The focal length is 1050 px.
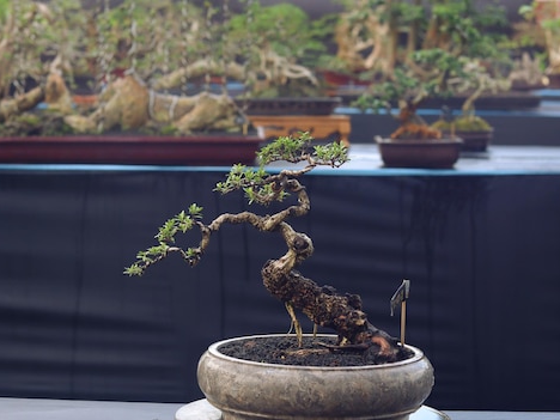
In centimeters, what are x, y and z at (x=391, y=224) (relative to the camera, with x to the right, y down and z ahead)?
(35, 4, 324)

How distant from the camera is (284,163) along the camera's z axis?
4063 mm

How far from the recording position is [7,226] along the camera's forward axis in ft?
10.8

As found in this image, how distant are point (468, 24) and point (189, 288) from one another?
6.75 feet

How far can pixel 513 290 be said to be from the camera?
10.5 ft

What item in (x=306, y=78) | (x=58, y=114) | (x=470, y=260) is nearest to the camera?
(x=470, y=260)

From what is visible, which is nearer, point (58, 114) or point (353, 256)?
point (353, 256)

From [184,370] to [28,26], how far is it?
1.74 m

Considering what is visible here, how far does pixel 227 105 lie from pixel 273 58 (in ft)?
6.35

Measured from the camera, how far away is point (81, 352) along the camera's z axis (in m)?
3.30

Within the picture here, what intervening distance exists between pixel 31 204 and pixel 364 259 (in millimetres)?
1053

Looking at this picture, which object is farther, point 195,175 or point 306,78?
point 306,78

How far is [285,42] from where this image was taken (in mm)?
6259

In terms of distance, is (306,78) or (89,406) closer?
(89,406)

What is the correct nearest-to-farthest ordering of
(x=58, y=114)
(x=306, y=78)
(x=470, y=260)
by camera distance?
(x=470, y=260) → (x=58, y=114) → (x=306, y=78)

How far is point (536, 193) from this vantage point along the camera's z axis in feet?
10.5

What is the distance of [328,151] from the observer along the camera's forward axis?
2.14 meters

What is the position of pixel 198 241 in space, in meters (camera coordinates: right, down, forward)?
(-0.26, 0.10, 3.27)

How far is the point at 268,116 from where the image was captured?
17.7 ft

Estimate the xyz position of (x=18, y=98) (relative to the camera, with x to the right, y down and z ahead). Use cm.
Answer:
(-97, -41, 391)

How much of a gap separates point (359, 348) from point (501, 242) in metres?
1.22

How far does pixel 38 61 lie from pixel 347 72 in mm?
2535

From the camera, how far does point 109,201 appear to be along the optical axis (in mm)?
3272
